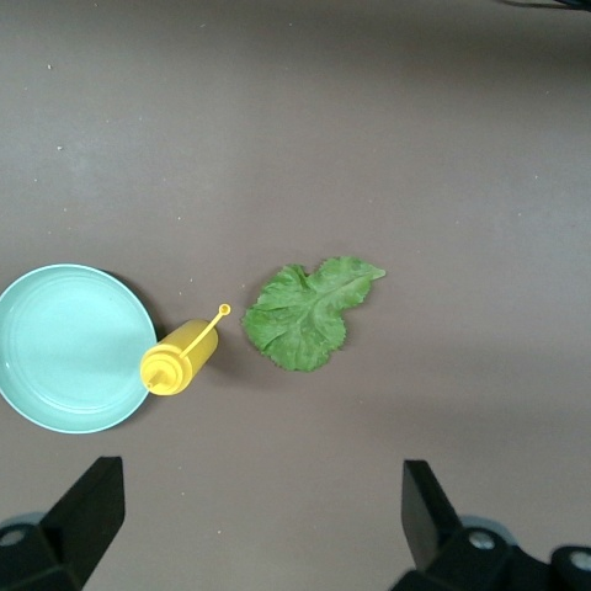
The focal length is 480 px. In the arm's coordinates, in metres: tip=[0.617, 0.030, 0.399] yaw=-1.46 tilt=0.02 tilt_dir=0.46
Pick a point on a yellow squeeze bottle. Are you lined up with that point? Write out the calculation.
Yellow squeeze bottle: pixel (170, 362)
Going straight down, the gripper lands at: (288, 317)
Gap right in the picture ≈ -0.101 m
Gap up in the picture ≈ -0.019 m
Picture right, in the arm's axes = (cos(yaw), sin(yaw)) = (cos(-1.46), sin(-1.46)) = (0.111, -0.994)
Picture up, in the arm's axes = (-sin(yaw), cos(yaw)) = (0.994, 0.111)
Move = gap right × picture right + gap up × picture up = -0.101 × (0.111, -0.994) + (-0.019) × (0.994, 0.111) = (-0.030, 0.098) m
New position = tip + move = (0.617, 0.030) + (-0.030, 0.098) = (0.587, 0.128) m
Length of the move = √((-0.030)² + 0.098²) = 0.102 m
Lined up (within 0.02 m)? 0.102 ≥ 0.02, so no
